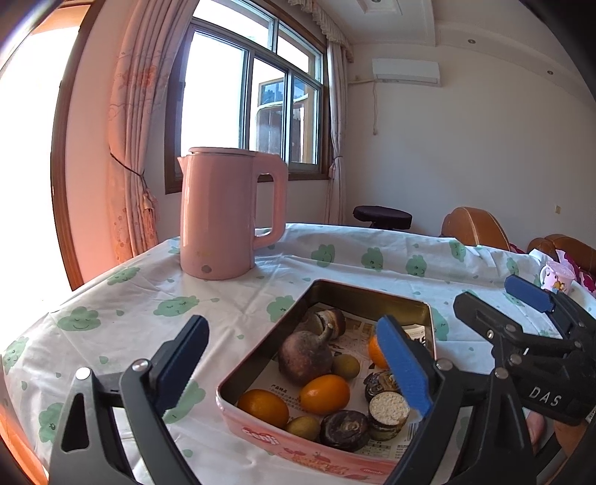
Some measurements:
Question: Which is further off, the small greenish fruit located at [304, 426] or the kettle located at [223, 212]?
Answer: the kettle

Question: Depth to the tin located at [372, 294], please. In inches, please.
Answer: around 10.2 inches

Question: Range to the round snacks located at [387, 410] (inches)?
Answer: around 4.9 inches

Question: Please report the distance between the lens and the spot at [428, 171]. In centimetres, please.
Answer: around 202.2 centimetres

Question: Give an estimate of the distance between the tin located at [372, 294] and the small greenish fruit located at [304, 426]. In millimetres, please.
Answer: around 177 millimetres

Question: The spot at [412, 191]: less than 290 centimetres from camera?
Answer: yes

